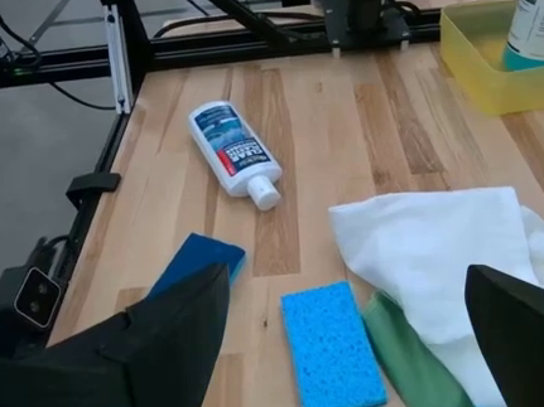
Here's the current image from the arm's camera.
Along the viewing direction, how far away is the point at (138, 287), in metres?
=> 0.409 metres
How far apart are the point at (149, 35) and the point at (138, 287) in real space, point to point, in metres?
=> 0.513 metres
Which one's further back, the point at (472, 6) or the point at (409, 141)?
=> The point at (472, 6)
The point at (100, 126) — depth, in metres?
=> 2.040 metres
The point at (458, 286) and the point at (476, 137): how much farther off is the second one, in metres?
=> 0.164 metres
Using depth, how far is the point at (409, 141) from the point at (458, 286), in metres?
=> 0.228 metres
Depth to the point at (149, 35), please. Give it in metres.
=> 0.746 metres
